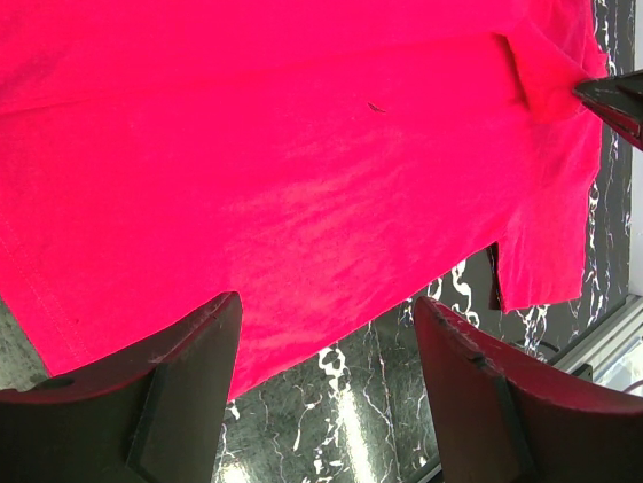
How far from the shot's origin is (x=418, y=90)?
0.383 meters

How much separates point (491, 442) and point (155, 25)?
27.5 centimetres

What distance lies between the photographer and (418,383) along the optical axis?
1.469 ft

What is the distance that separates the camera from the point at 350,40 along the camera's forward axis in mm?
334

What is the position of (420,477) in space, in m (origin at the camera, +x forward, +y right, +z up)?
(0.474, 0.107, -0.256)

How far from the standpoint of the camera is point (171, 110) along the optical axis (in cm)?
27.5

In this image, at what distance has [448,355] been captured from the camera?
10.6 cm

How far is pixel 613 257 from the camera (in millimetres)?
660

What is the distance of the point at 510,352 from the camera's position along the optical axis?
3.68 inches

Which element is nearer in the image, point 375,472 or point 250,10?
point 250,10

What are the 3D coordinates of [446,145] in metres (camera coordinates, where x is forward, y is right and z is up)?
(0.413, 0.116, 0.089)

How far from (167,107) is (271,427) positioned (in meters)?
0.249

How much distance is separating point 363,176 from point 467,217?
0.139 m

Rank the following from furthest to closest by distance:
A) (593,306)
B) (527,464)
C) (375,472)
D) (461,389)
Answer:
(593,306)
(375,472)
(461,389)
(527,464)

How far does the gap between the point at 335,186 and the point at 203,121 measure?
0.112 meters

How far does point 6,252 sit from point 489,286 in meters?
0.438

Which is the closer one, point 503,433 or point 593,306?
point 503,433

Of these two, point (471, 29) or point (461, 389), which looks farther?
point (471, 29)

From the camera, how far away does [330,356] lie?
37.8 cm

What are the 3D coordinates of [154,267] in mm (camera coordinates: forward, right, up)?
(284, -106, -17)

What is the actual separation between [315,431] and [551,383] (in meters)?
0.339

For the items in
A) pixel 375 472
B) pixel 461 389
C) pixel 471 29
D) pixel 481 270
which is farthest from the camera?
pixel 481 270

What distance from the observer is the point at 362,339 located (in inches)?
15.56
